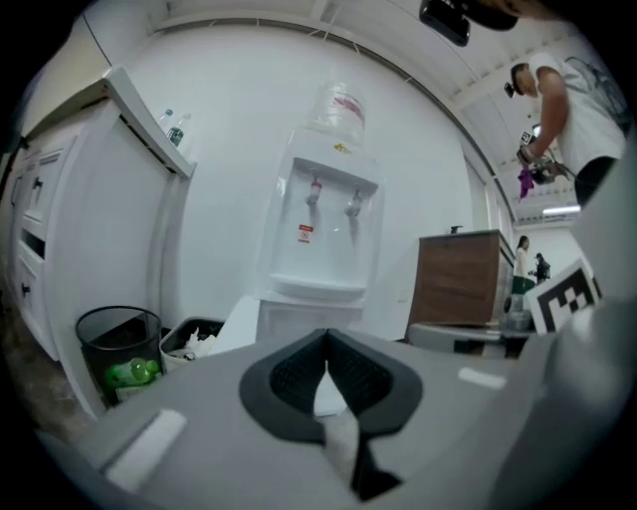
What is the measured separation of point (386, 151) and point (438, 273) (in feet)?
2.555

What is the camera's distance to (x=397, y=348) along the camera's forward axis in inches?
2.87

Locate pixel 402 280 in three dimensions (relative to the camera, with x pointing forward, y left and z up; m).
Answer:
(0.805, -0.478, -0.149)

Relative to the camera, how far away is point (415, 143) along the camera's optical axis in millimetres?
871

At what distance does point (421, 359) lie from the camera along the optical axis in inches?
2.28

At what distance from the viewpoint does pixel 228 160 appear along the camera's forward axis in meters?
0.505

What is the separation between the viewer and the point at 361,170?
0.367 meters

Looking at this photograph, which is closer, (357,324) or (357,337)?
(357,337)

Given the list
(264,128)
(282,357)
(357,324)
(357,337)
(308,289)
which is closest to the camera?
(282,357)

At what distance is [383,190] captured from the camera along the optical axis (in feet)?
1.289

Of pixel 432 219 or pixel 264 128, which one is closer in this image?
pixel 264 128

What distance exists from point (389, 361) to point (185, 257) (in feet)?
2.283

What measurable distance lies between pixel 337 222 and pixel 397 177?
27.78 inches

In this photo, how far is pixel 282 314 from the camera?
0.311 metres

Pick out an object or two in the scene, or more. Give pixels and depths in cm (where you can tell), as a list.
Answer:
- dispenser [327, 220]: 37.4 cm
- open door [240, 317]

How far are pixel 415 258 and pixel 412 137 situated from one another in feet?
3.019

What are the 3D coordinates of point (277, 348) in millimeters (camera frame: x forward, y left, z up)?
(77, 25, -54)

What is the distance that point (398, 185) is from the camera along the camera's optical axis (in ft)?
2.612
